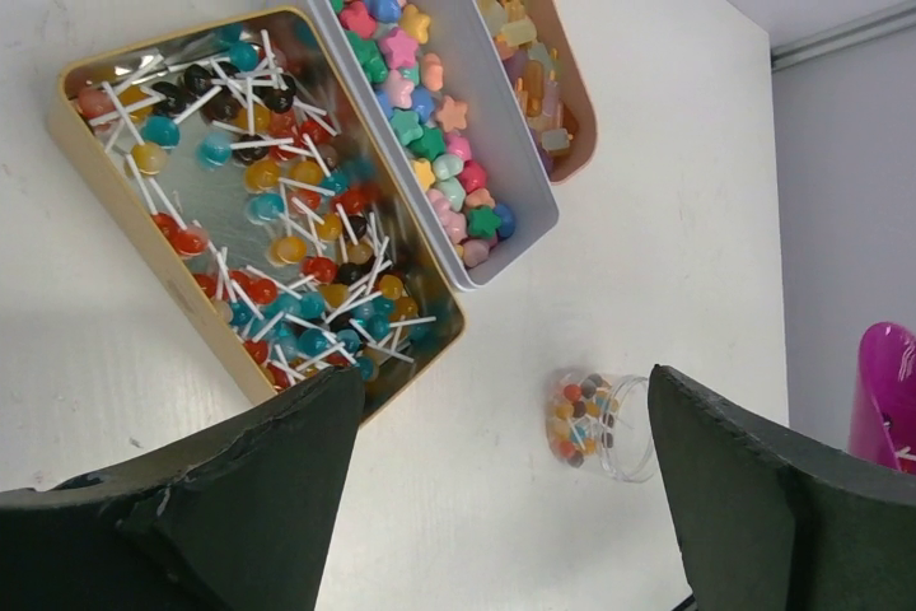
Q: What lateral offset separates the jar from the gripper's fingertips?
1. 73 millimetres to the right
2. 73 millimetres to the left
A: 1. 73 millimetres to the right
Q: If the end effector travels 90 millimetres straight along where it's pointed, does it stop short of the jar?
1. No
2. Yes
A: 2. Yes
Q: how far ahead of the gripper tips is the purple scoop at (902, 420) along its axis
1. 63 millimetres
2. 42 millimetres
3. 28 millimetres
4. 94 millimetres
A: 1. 63 millimetres
Q: Give the lateral move that would center the gripper on the purple scoop at (902, 420).
1. 214 millimetres to the left
2. 214 millimetres to the right
A: 2. 214 millimetres to the right
